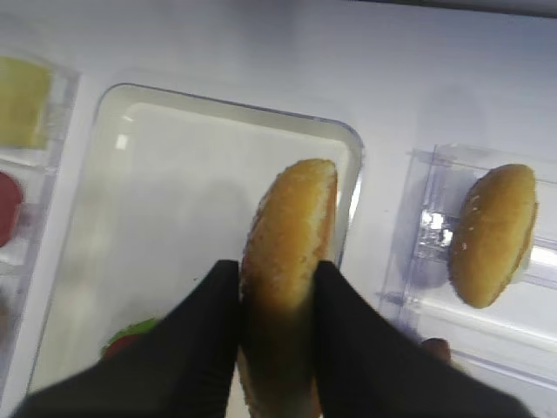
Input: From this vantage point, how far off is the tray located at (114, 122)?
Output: Roughly 16.5 in.
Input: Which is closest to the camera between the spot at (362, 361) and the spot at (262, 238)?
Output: The spot at (362, 361).
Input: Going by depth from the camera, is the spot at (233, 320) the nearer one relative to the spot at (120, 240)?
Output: Yes.
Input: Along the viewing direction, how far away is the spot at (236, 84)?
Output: Roughly 15.6 in.
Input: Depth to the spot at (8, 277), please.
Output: Roughly 17.5 in.
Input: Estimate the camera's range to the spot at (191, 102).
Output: Roughly 15.4 in.
